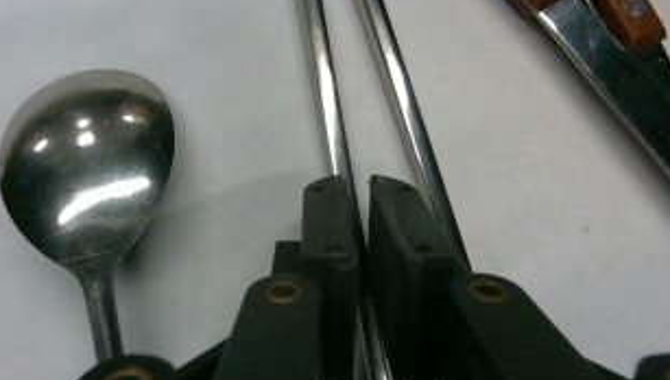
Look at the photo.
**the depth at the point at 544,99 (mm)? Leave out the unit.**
127

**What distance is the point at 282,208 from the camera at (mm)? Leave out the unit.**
112

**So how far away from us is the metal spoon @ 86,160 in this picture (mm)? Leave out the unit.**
97

